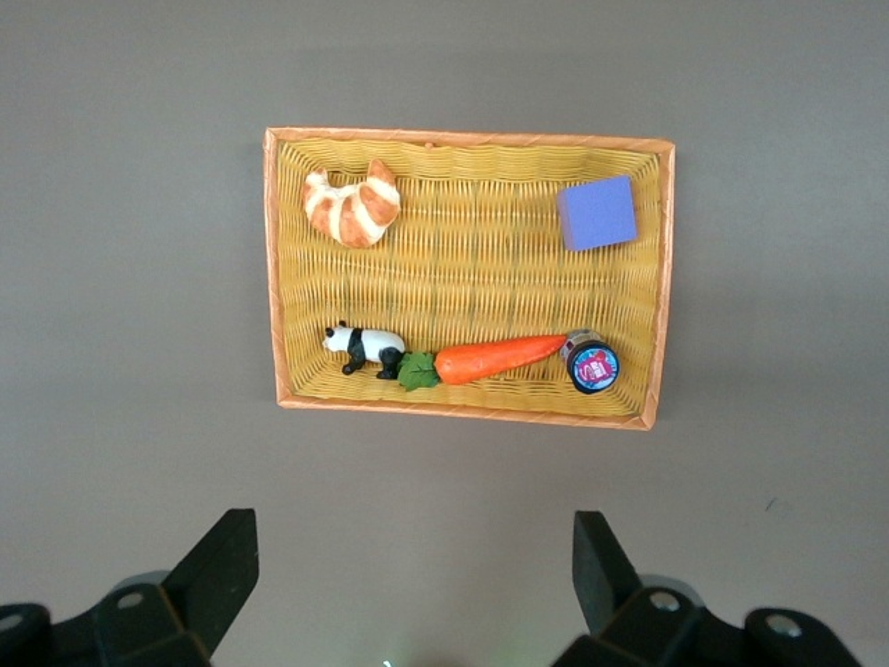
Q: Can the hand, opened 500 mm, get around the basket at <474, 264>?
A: Yes
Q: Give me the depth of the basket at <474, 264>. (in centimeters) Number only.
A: 58.9
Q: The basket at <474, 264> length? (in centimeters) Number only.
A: 39.6
